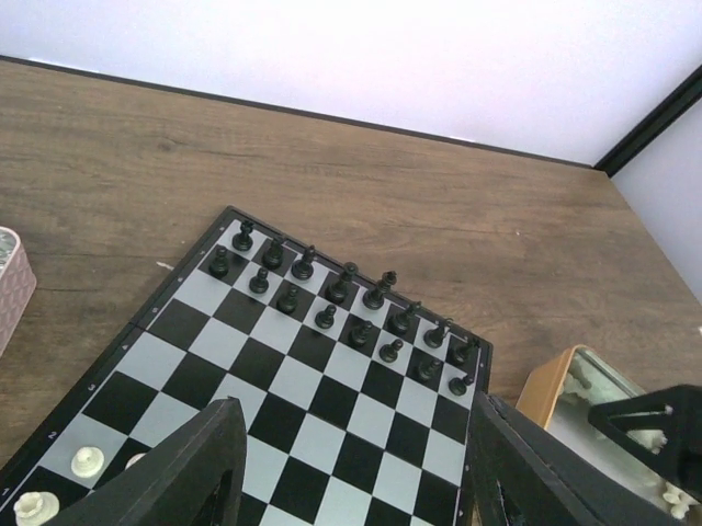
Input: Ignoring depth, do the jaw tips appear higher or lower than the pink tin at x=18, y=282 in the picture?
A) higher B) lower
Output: B)
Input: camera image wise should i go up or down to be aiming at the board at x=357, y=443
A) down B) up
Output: A)
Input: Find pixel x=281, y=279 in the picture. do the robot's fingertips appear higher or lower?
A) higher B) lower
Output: B)
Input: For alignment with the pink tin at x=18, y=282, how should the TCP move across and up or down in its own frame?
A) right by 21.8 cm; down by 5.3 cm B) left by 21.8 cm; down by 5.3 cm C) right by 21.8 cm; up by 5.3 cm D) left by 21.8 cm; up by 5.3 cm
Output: B)
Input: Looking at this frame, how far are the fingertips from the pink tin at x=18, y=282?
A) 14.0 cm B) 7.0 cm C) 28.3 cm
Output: C)
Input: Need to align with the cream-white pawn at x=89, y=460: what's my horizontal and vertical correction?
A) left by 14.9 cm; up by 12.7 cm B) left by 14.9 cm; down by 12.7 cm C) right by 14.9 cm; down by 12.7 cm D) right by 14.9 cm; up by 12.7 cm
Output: B)
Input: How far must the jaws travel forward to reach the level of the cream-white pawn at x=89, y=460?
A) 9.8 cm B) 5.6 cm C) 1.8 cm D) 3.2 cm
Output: A)
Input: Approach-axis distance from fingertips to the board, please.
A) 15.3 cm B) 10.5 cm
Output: A)
